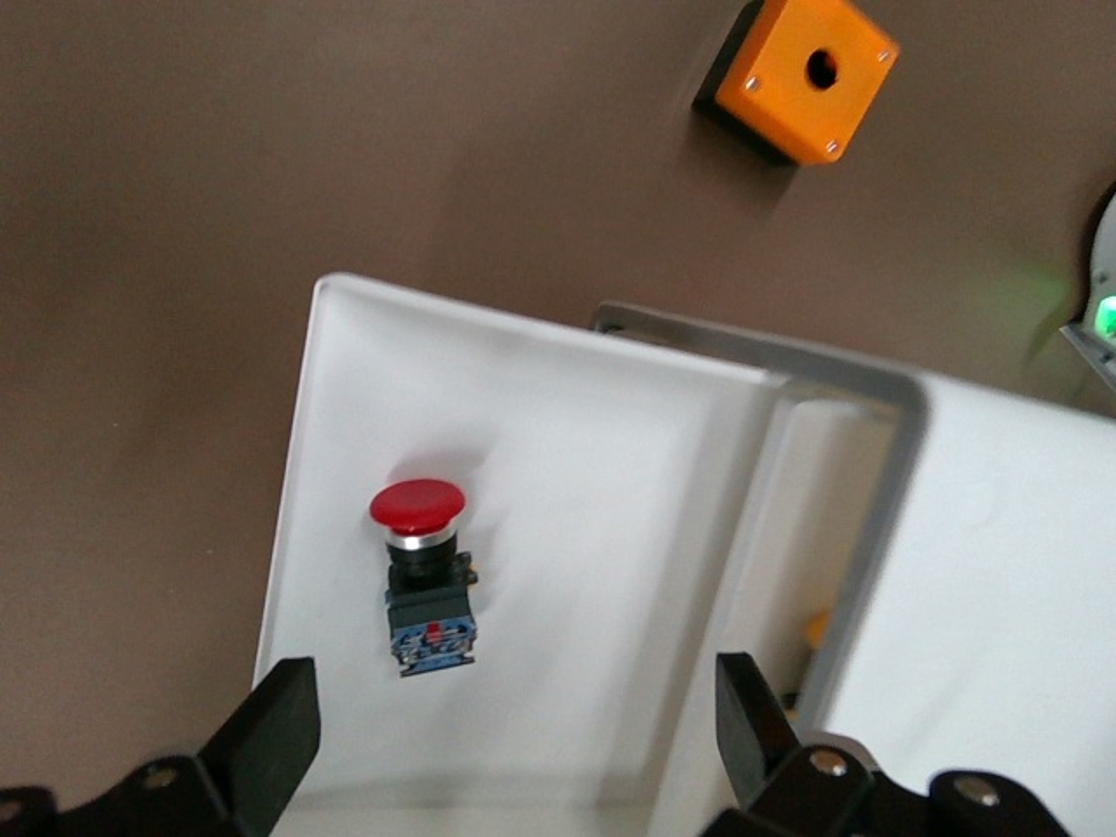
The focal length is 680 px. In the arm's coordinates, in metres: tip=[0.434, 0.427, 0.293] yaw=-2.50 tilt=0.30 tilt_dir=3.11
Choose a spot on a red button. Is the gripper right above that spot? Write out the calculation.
Red button: pixel (415, 506)
Spot straight below the gripper: (459, 468)
Gap right in the picture ≈ -0.019 m
Gap up in the picture ≈ -0.006 m
Picture right, in the arm's axes = (cos(yaw), sin(yaw)) = (cos(-2.50), sin(-2.50)) = (-0.801, -0.598)
Picture up, in the arm's axes = (-sin(yaw), cos(yaw)) = (0.598, -0.801)
Move = gap right × picture right + gap up × picture up = -0.019 × (-0.801, -0.598) + (-0.006) × (0.598, -0.801) = (0.012, 0.016) m
Target = tip + move = (0.434, 0.427) + (0.012, 0.016) = (0.446, 0.443) m
Length of the move = √(0.012² + 0.016²) = 0.02000 m
Lined up (within 0.02 m)? 0.02000 ≥ 0.02, so no
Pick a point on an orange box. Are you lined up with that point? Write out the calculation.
Orange box: pixel (808, 70)
Spot straight below the gripper: (459, 468)
Gap right in the picture ≈ 0.218 m
Gap up in the picture ≈ 0.183 m
Picture right, in the arm's axes = (cos(yaw), sin(yaw)) = (cos(-2.50), sin(-2.50)) = (-0.801, -0.598)
Picture up, in the arm's axes = (-sin(yaw), cos(yaw)) = (0.598, -0.801)
Move = gap right × picture right + gap up × picture up = 0.218 × (-0.801, -0.598) + 0.183 × (0.598, -0.801) = (-0.065, -0.277) m
Target = tip + move = (0.434, 0.427) + (-0.065, -0.277) = (0.369, 0.150) m
Length of the move = √((-0.065)² + (-0.277)²) = 0.285 m
Lined up (within 0.02 m)? 0.285 ≥ 0.02, so no
